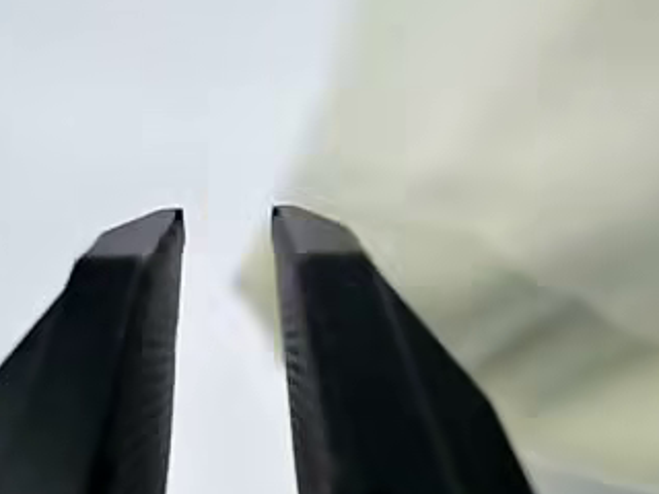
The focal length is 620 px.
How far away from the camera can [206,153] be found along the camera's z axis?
0.623ft

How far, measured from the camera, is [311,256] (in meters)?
0.077

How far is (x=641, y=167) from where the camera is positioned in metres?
0.120

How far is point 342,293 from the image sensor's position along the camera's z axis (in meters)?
0.072

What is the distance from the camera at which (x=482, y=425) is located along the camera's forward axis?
0.065 metres

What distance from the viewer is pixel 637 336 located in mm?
113

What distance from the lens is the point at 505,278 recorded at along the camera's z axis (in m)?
0.126
